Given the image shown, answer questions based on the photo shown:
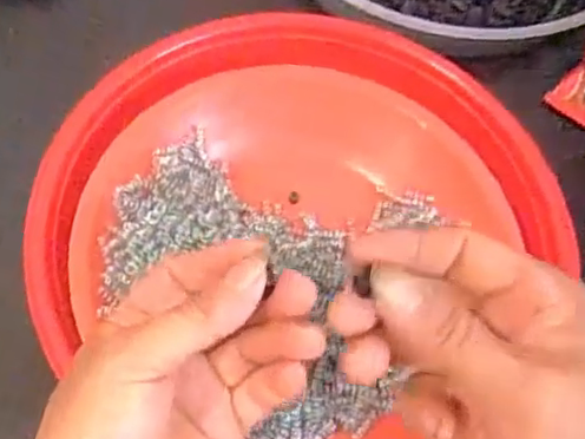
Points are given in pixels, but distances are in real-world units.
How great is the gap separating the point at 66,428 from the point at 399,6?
0.294 m

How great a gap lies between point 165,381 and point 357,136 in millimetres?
183

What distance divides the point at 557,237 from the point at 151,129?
19.4 cm

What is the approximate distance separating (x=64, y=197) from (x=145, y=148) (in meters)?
0.046

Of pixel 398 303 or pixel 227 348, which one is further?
pixel 227 348

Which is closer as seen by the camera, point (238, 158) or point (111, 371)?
point (111, 371)

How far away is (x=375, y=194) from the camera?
0.366m

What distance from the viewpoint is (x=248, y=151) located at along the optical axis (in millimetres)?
364

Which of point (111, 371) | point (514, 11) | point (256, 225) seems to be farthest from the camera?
point (514, 11)

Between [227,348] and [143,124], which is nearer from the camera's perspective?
[227,348]

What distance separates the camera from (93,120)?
348 mm

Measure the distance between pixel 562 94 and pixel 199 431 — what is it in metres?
0.272

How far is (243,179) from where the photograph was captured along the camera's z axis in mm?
361

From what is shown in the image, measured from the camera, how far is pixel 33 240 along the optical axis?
318 mm

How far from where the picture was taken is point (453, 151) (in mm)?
365

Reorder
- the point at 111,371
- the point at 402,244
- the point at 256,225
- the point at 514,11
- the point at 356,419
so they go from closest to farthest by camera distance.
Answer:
1. the point at 111,371
2. the point at 402,244
3. the point at 356,419
4. the point at 256,225
5. the point at 514,11

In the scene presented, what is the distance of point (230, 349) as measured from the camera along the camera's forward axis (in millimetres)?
269

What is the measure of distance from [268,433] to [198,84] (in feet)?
0.563

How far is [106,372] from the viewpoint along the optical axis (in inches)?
8.81

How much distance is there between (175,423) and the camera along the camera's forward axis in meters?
0.253

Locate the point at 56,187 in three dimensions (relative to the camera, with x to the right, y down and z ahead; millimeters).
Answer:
(-112, -15, 330)

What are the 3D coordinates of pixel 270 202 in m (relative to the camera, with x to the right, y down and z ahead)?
(-0.012, -0.008, 0.360)

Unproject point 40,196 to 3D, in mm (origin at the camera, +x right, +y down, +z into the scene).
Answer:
(-118, -11, 328)
